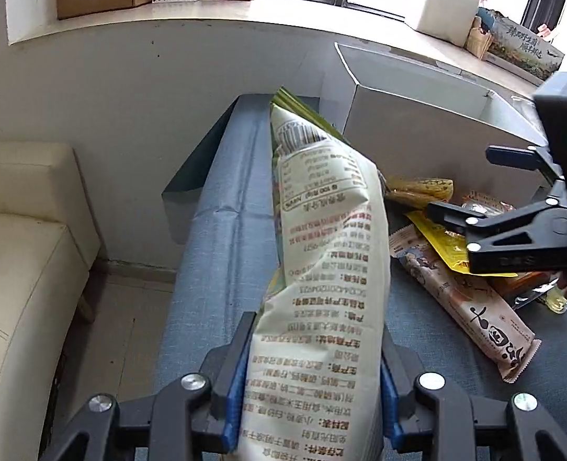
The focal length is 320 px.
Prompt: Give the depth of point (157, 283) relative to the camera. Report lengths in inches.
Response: approx. 36 inches

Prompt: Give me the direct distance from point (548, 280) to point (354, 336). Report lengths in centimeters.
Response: approx. 30 centimeters

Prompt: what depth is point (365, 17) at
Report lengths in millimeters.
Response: approx. 711 millimeters

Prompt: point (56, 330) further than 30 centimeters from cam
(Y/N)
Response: Y

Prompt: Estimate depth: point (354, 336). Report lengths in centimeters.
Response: approx. 8 centimeters

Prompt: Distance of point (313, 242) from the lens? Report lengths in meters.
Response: approx. 0.11 meters

